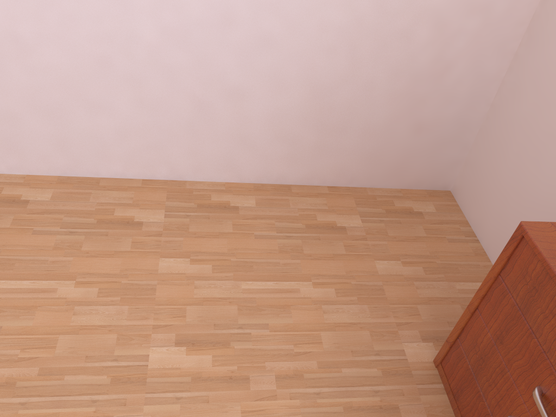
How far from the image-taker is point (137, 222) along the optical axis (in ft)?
6.09

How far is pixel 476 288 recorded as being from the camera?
1832 millimetres

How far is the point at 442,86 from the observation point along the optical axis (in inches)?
74.9

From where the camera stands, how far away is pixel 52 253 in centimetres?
169

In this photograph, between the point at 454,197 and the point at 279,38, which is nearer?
the point at 279,38

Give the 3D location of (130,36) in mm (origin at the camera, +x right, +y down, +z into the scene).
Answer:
(-505, -588, 1649)

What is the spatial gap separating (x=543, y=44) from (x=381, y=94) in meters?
0.58

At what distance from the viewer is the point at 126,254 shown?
5.68ft

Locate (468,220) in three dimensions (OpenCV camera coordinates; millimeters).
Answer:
(840, 52, 2126)

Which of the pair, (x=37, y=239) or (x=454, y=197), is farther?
(x=454, y=197)

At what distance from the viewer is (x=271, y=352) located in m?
1.51

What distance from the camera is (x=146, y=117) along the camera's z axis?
1862mm

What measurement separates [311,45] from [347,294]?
35.6 inches

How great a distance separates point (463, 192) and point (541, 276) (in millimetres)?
1133

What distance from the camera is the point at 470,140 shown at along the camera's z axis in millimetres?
2098

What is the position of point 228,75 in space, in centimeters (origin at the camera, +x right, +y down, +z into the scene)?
(-18, -49, 178)

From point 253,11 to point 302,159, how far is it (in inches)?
26.0

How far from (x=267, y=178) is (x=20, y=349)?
1.15 meters

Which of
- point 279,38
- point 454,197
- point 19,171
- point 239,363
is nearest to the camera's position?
point 239,363

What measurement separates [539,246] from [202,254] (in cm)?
111

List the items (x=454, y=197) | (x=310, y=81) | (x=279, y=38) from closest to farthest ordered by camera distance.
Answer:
(x=279, y=38) → (x=310, y=81) → (x=454, y=197)

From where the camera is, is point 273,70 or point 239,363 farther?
point 273,70

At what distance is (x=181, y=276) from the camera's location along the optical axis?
169 cm
